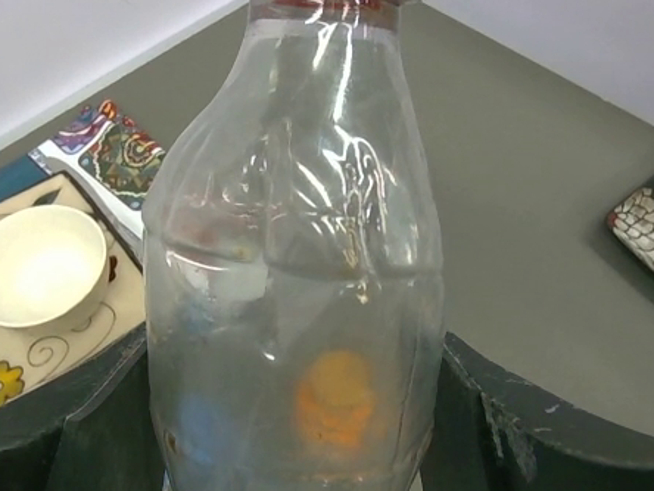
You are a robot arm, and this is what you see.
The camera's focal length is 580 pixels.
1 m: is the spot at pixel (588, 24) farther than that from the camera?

no

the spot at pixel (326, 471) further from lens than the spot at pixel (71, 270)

no

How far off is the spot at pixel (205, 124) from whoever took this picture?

0.095 m

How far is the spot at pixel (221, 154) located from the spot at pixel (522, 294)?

0.493 m

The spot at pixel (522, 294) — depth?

0.538 m

